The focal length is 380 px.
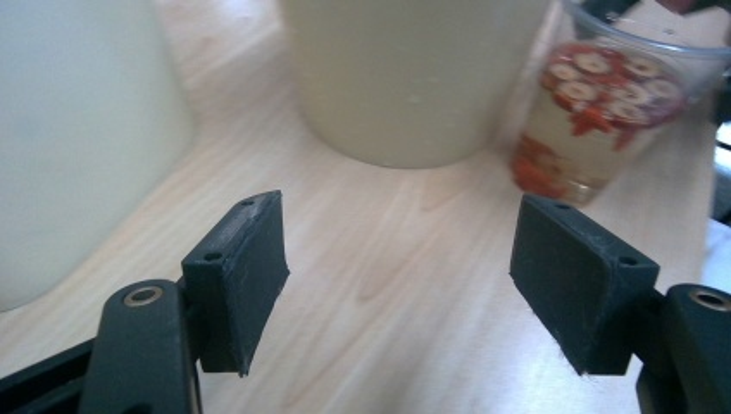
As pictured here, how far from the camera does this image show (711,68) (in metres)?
0.137

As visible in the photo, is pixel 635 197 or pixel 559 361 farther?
pixel 635 197

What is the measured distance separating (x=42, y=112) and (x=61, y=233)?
0.052 metres

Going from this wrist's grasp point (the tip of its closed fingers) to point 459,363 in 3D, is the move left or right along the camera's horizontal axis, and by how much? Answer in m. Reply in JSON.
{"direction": "right", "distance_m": 0.028}

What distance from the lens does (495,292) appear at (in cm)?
16.6

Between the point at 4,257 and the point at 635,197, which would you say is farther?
the point at 635,197

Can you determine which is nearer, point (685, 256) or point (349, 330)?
point (349, 330)

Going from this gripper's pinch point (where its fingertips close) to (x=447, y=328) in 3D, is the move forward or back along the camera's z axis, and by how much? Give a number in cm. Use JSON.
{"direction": "forward", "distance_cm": 4.3}

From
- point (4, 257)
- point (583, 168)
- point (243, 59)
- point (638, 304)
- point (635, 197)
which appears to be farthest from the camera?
point (243, 59)

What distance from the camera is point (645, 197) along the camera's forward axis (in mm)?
200

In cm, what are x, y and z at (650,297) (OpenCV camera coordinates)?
(5.0, 1.6, 6.5)

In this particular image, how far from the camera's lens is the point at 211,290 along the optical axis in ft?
0.214

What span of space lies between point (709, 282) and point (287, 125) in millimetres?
231

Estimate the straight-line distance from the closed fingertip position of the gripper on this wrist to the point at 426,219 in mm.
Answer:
79

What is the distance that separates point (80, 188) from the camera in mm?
160

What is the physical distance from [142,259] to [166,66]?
0.095m

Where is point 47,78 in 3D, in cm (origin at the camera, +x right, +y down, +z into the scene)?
(-11.6, -4.7, 13.5)

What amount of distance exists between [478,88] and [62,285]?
209 mm

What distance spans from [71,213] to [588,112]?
0.223 metres

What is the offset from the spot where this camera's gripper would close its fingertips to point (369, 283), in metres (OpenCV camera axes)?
(-0.008, 0.027, 0.054)

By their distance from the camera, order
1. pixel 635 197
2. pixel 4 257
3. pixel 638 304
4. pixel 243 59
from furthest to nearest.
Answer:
pixel 243 59 > pixel 635 197 > pixel 4 257 > pixel 638 304

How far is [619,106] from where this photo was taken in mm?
149

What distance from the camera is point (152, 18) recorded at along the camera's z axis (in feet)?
0.561

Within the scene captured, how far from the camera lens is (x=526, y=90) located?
25.5cm

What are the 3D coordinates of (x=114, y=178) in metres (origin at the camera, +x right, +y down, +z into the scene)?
(-0.118, -0.013, 0.174)

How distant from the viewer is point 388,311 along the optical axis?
0.160 meters
